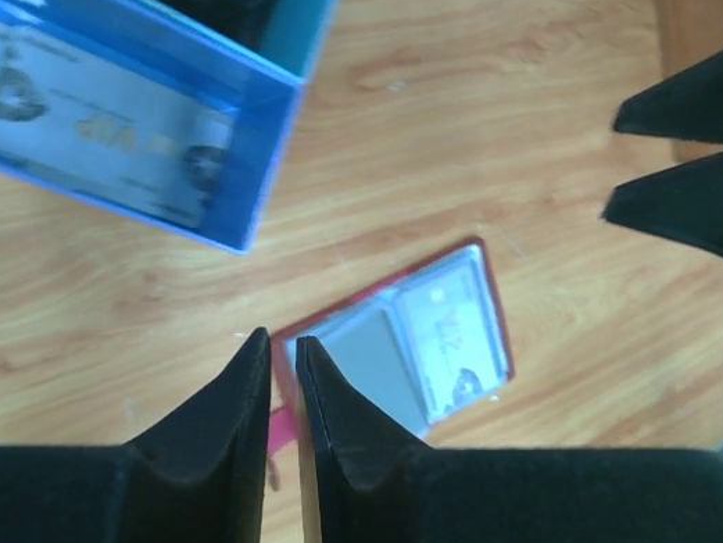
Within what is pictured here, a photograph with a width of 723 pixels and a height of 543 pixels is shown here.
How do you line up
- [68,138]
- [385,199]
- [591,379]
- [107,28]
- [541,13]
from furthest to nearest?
[591,379], [541,13], [385,199], [68,138], [107,28]

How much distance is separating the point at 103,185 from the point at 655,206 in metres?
0.22

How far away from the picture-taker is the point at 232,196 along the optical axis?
268mm

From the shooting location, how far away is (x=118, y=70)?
0.26 meters

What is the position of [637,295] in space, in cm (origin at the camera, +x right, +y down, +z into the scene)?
(21.2, 1.8, 49.4)

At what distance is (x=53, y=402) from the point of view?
0.27m

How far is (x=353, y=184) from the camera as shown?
34.7cm

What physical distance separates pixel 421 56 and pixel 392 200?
87mm

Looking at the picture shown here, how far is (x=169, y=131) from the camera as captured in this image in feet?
0.92

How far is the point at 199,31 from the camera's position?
0.22 meters

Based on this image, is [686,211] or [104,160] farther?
[104,160]

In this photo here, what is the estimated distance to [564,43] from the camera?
1.383ft

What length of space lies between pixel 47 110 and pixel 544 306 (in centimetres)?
34.2

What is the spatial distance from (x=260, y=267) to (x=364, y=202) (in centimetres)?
7.4

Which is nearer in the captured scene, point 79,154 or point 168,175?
point 79,154

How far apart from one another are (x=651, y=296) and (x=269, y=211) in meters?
0.34

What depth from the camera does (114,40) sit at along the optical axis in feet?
0.81

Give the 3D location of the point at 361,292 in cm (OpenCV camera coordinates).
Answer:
(-0.1, 1.2, 35.8)

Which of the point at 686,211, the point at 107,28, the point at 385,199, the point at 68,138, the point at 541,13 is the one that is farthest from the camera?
the point at 541,13

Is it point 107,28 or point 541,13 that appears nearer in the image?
point 107,28

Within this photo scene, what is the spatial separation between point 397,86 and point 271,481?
24.0 cm

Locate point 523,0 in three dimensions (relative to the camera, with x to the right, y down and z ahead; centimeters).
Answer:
(10.3, -17.5, 39.9)

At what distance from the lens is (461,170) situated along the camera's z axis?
38.7cm
